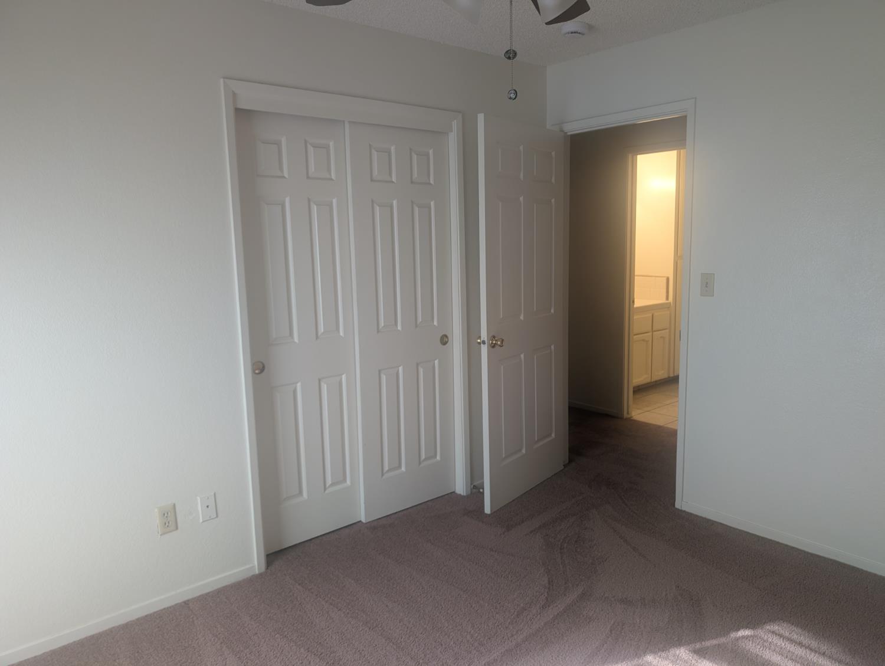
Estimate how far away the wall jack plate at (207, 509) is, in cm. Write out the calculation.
Endpoints: (206, 494), (209, 521)
Actual size ≈ 11.0 cm
Size in the image = √((209 − 206)² + (521 − 494)²) = 27 px
Focal length ≈ 610 px
Distance = focal length × actual size / size in the image = 610 × 11.0 / 27 = 248.5 cm
